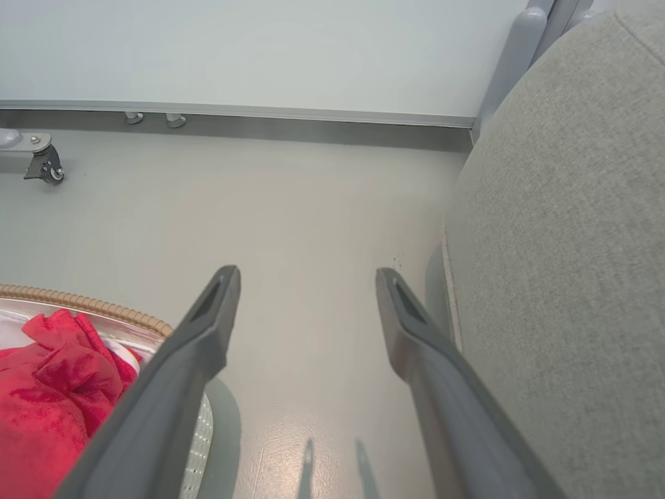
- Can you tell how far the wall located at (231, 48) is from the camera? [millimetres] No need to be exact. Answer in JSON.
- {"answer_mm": 499}
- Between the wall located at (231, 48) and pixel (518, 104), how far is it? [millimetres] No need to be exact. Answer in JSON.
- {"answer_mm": 423}
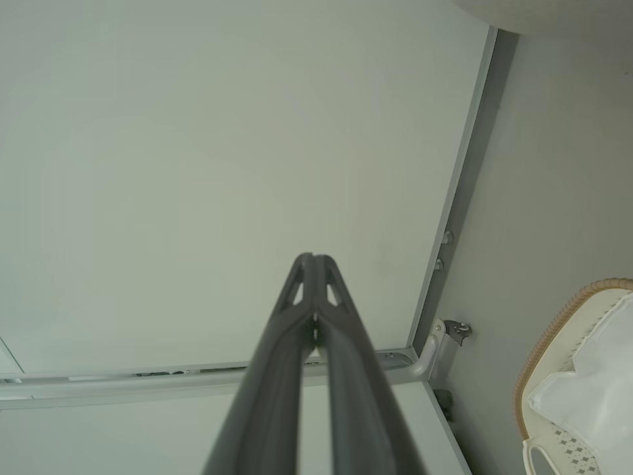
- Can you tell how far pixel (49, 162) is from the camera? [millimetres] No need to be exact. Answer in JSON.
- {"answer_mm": 611}
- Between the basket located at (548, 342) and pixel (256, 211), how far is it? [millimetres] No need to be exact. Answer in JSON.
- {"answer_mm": 571}
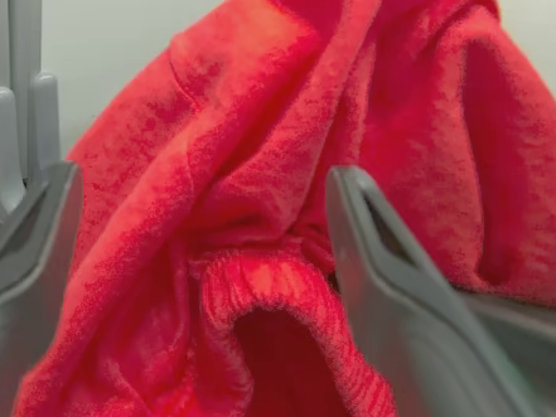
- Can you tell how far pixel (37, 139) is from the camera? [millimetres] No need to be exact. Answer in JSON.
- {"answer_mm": 800}
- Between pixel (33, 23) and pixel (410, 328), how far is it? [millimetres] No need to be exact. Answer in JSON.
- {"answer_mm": 758}
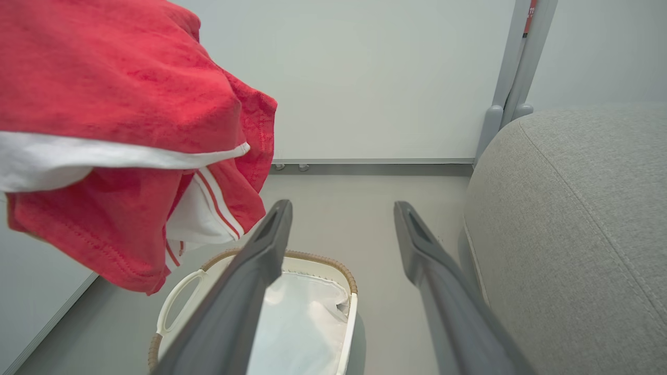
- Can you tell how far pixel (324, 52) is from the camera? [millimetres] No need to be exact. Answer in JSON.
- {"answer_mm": 636}
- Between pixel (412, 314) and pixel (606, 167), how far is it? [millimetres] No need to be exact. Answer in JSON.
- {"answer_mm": 387}
